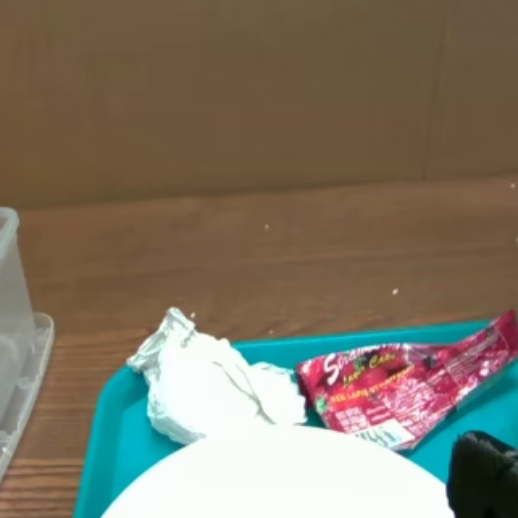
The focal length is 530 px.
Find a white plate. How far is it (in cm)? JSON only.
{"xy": [302, 481], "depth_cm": 25.6}
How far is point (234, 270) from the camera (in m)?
0.471
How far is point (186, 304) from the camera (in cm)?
43.1
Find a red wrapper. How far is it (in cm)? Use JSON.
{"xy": [384, 391], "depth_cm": 30.3}
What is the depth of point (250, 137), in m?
0.586
